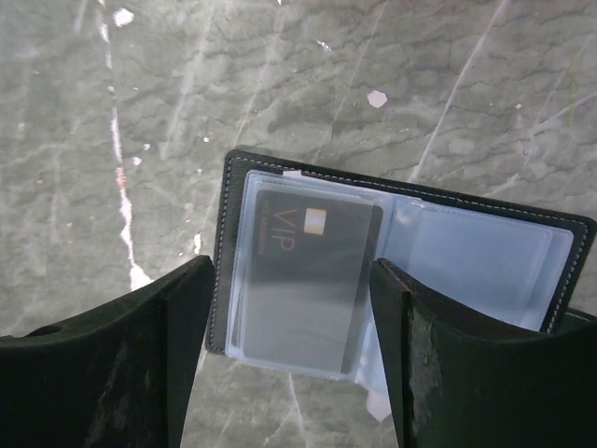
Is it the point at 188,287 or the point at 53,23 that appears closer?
the point at 188,287

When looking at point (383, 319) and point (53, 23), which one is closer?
point (383, 319)

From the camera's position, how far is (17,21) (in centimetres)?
15.9

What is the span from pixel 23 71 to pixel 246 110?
0.105 metres

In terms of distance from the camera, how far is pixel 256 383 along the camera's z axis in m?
0.196

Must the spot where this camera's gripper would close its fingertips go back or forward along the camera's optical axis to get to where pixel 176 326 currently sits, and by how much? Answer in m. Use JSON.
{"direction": "back", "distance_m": 0.039}

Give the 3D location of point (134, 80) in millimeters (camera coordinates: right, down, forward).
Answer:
(-75, -62, 160)

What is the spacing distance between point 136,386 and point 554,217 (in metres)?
0.165

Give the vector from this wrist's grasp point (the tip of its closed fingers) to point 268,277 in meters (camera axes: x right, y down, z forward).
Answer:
(-0.014, 0.009, 0.021)

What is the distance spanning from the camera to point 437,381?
0.077m

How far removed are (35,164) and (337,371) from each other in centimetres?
18.0

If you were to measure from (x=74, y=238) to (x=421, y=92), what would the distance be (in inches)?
7.08

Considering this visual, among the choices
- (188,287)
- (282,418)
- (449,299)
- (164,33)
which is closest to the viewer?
(449,299)

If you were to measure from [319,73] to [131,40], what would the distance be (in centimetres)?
8.2

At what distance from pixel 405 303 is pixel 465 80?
0.097 meters

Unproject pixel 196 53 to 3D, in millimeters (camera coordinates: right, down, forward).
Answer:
(-46, -71, 154)

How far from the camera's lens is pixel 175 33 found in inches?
6.00

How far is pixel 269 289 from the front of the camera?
0.172 meters

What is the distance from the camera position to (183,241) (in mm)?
178

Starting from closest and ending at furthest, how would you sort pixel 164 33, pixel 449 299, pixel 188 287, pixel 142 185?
pixel 449 299, pixel 188 287, pixel 164 33, pixel 142 185

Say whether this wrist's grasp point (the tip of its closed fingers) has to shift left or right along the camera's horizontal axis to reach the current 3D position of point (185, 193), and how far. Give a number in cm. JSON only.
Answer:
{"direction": "left", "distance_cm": 5.3}

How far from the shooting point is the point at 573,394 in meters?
0.043

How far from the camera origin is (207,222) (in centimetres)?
17.4

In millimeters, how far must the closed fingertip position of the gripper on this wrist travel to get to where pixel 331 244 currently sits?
23

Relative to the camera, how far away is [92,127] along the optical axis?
0.168m

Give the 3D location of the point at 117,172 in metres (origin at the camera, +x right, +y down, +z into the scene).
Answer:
(-0.089, -0.023, 0.173)
